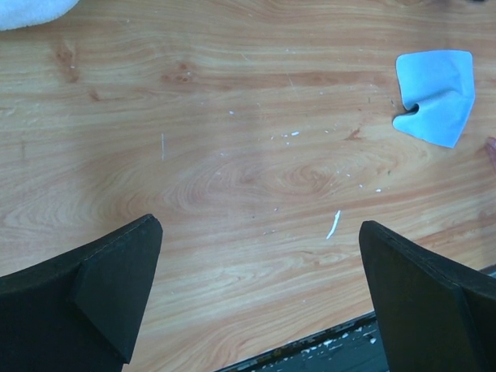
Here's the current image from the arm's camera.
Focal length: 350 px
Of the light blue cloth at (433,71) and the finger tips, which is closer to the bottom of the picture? the finger tips
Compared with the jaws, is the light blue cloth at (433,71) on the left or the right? right
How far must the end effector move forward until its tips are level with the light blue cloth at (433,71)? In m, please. 0.307
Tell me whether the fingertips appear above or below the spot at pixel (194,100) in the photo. below
